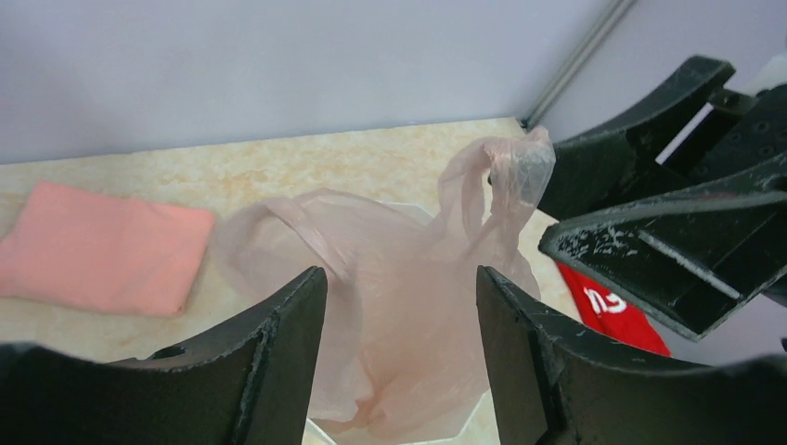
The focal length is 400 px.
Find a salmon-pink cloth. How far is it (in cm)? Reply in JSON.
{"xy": [102, 252], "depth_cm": 52.8}
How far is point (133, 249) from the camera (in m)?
0.54
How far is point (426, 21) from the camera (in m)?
0.66
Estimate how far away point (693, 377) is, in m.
0.04
